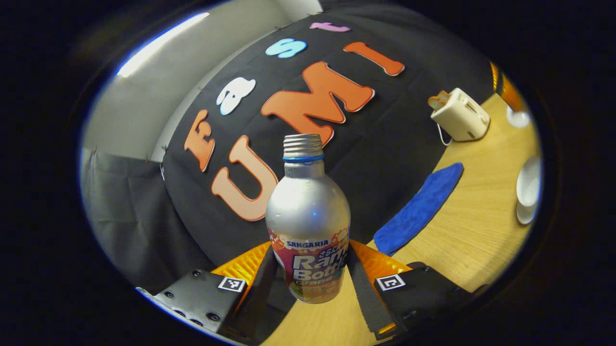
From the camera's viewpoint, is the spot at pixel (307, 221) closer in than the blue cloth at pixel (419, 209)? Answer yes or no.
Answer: yes
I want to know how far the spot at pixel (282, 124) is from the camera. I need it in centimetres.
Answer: It's 52.1 cm away.
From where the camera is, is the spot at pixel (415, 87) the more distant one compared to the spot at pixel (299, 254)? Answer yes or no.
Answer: yes
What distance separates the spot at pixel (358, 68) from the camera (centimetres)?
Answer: It's 49.6 cm away.
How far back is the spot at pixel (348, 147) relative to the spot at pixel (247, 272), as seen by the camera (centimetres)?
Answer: 39.8 cm more distance.
